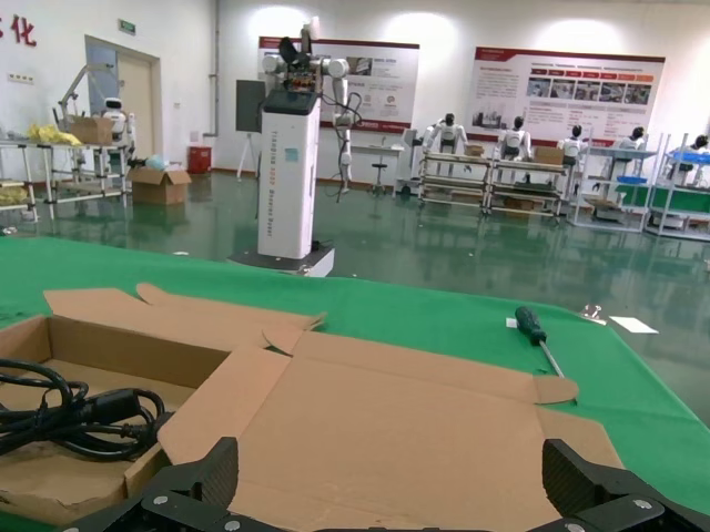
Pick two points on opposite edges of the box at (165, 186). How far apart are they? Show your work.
Physical size ≈ 62.9 cm
Edge pixels: (132, 185), (187, 187)
Size in pixels = √((187 − 132)² + (187 − 185)²) = 55 px
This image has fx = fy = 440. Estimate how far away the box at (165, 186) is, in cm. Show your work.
Depth = focal length × physical size ÷ size in pixels = 440 × 62.9 ÷ 55 = 503.2 cm
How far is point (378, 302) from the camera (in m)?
0.751
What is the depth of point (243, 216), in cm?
480.1
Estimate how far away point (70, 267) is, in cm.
77.1
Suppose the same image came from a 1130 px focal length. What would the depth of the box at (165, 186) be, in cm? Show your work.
Depth = focal length × physical size ÷ size in pixels = 1130 × 62.9 ÷ 55 = 1292.3 cm
